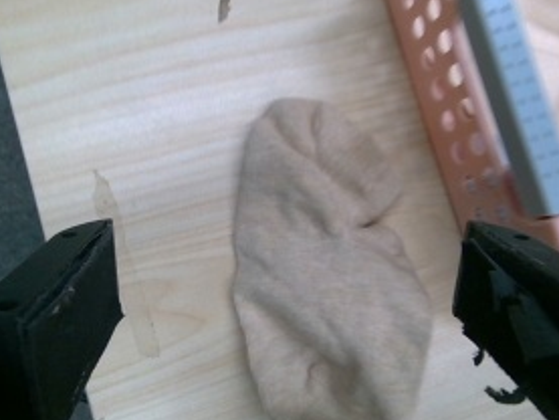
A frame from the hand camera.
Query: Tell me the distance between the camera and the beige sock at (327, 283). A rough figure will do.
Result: Maybe 8 in.
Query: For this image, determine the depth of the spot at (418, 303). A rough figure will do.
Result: Close to 7 in.
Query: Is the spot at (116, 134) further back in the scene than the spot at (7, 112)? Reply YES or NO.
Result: NO
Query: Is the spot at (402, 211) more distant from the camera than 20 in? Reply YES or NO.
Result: NO
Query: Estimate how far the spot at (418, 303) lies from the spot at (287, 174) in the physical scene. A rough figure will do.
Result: roughly 3 in
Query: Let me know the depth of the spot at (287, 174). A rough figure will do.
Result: It's 8 in away.
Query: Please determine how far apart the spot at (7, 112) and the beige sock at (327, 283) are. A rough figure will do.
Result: Estimated: 33 in.
